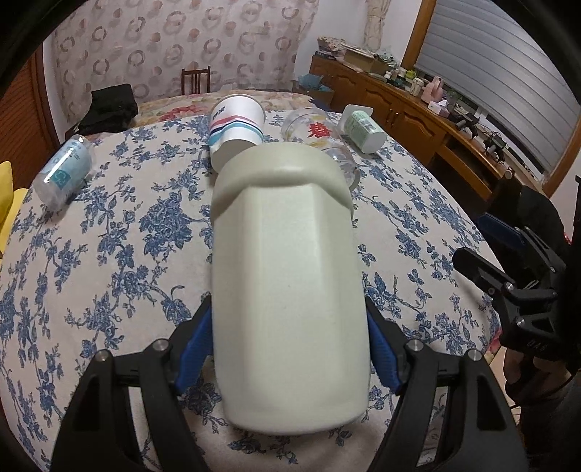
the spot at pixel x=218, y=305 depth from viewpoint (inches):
3.5
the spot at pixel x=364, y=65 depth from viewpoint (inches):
47.3
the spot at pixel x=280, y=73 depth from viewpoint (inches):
63.1
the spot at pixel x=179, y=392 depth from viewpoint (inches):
2.3
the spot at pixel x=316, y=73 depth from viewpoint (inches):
65.2
